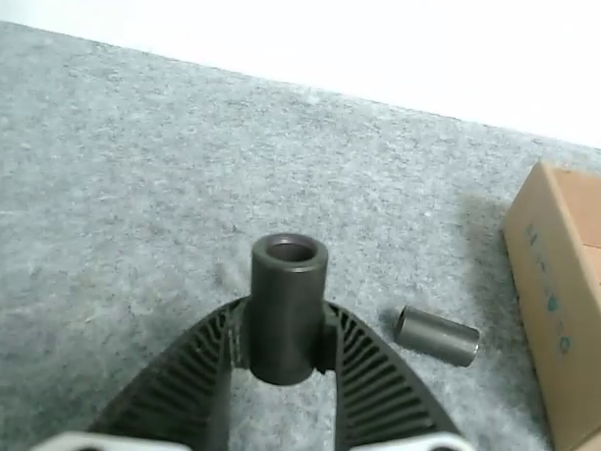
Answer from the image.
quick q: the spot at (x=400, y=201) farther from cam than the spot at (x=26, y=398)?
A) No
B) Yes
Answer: B
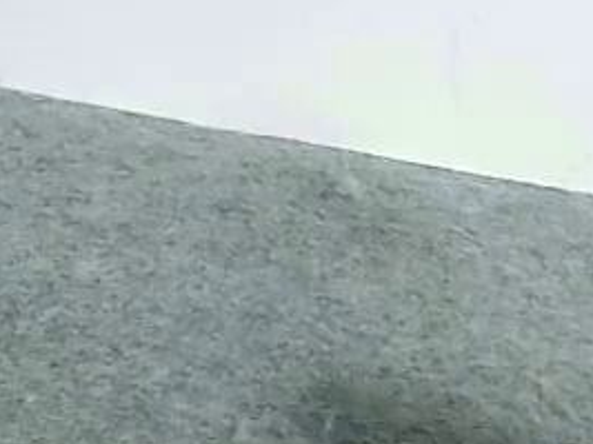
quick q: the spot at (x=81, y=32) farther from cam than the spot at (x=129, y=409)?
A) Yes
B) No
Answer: A
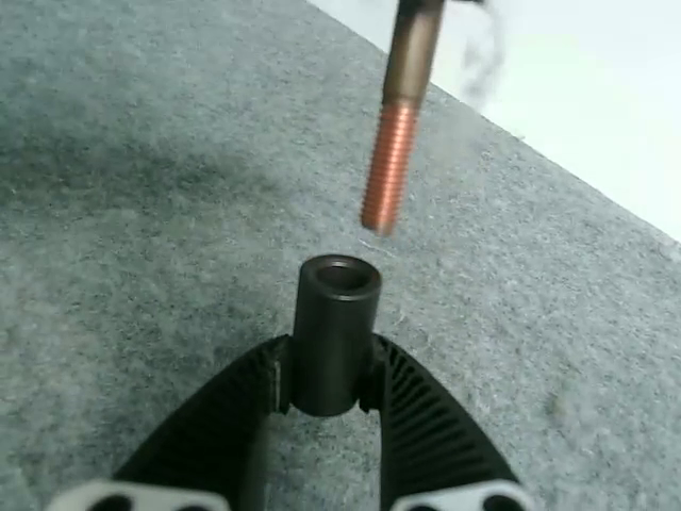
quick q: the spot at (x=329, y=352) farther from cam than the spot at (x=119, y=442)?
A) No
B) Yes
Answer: A
